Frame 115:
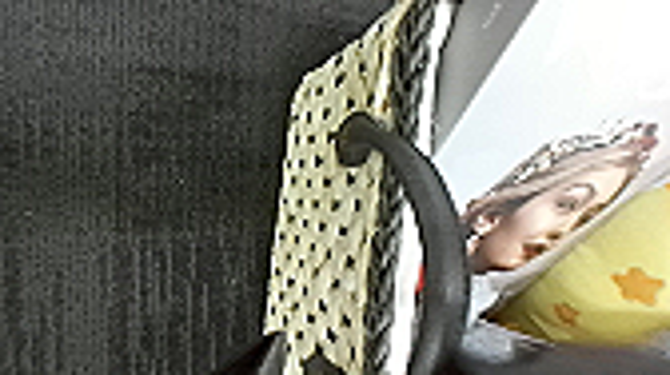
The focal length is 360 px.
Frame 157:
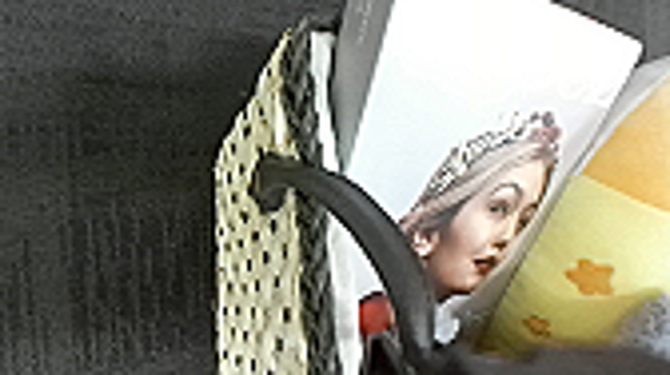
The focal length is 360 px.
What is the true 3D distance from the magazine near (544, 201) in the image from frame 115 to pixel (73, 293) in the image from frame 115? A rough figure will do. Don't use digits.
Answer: thirty-one centimetres
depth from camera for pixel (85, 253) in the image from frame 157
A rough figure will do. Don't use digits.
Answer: thirty-three centimetres
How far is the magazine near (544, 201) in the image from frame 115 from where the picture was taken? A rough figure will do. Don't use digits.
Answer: twenty-one centimetres
